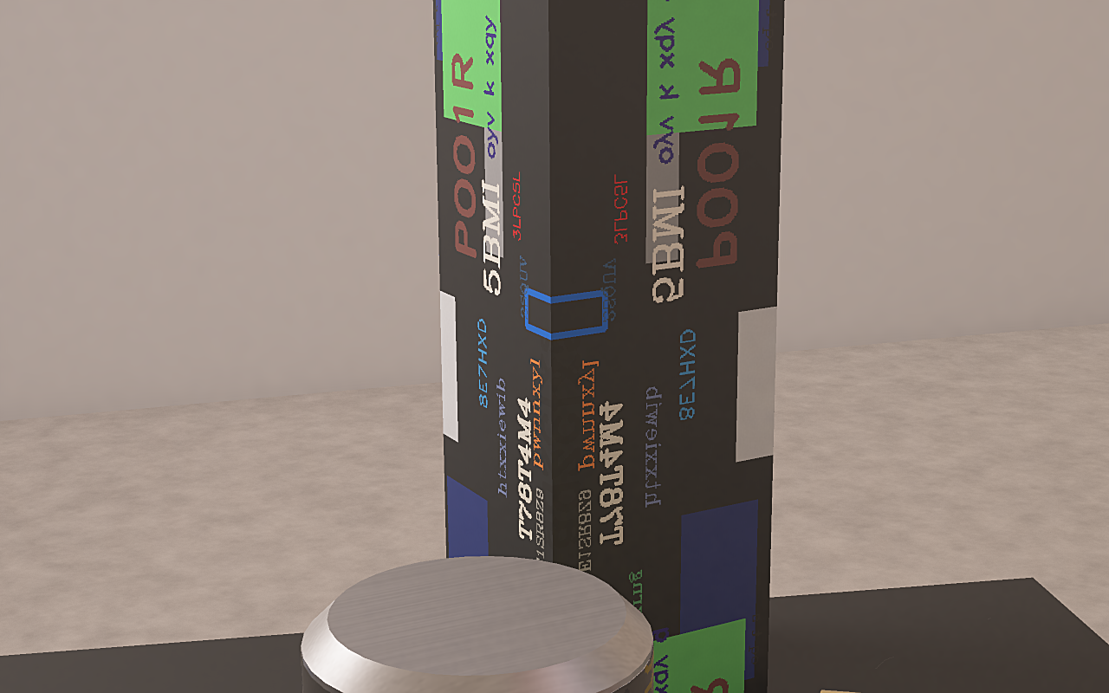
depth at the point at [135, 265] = 3.09 meters.
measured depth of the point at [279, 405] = 3.16 meters.
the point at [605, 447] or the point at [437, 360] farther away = The point at [437, 360].
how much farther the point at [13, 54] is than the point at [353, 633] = 2.68 meters.
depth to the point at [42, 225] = 3.03 meters.
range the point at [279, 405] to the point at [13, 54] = 0.74 meters.
